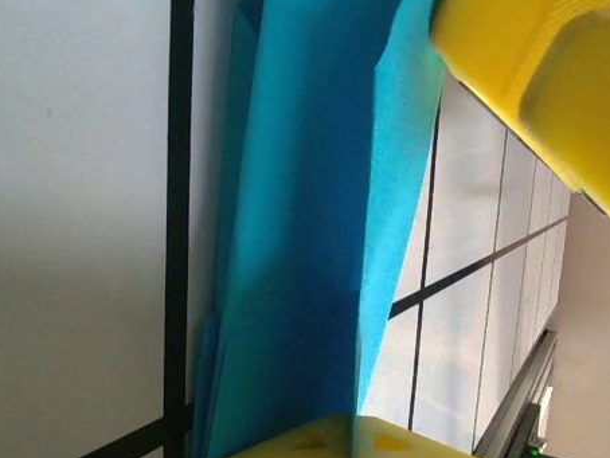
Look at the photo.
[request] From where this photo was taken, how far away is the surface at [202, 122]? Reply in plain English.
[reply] The camera is separated from the surface at [202, 122] by 71 mm.
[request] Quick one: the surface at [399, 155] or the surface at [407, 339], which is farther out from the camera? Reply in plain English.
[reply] Of the surface at [407, 339] and the surface at [399, 155], the camera is farther from the surface at [407, 339].
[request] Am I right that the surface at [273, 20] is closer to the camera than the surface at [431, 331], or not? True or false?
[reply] true
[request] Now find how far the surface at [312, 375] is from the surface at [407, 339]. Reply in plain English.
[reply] Measured in 3D, the distance from the surface at [407, 339] to the surface at [312, 375] is 71 mm.
